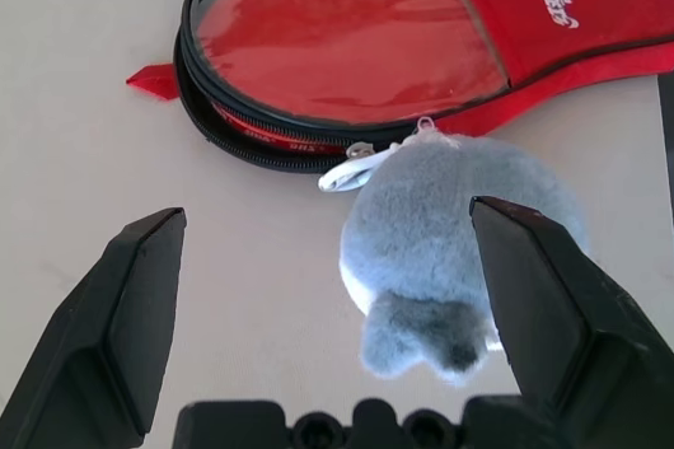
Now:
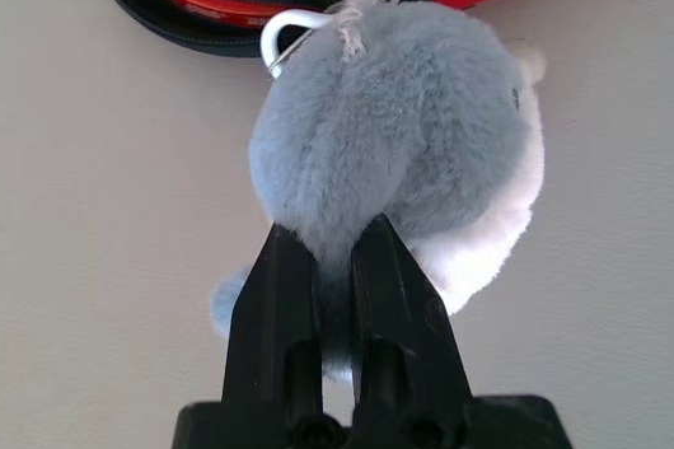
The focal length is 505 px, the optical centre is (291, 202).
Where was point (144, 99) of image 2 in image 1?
[203, 194]
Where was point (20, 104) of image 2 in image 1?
[103, 189]
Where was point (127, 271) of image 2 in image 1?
[183, 324]
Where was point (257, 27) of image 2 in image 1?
[298, 150]
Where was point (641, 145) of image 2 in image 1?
hidden
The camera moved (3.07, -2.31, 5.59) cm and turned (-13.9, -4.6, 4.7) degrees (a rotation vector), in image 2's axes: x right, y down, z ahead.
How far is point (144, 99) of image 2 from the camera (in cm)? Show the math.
Same point in image 1: (203, 194)
Lens distortion: small
With the camera's turn undone = (203, 194) rotated by (13.9, 4.6, -4.7) degrees = (237, 75)
Shift in x = 237 − 144 = 93 px
Pixels from centre = 237 − 291 = -54 px
Depth = (focal length × move right − pixels from centre × move ahead) / shift = (505 × 3.07 − (-54) × 5.59) / 93 = (1550.35 − (-301.86)) / 93 = 1852.21 / 93 = 19.9 cm
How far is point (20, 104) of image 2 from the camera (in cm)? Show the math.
Same point in image 1: (103, 189)
Lens distortion: small
With the camera's turn undone = (103, 189) rotated by (13.9, 4.6, -4.7) degrees = (137, 79)
Shift in x = 137 − 20 = 117 px
Pixels from centre = 137 − 291 = -154 px
Depth = (focal length × move right − pixels from centre × move ahead) / shift = (505 × 3.07 − (-154) × 5.59) / 117 = (1550.35 − (-860.86)) / 117 = 2411.21 / 117 = 20.6 cm
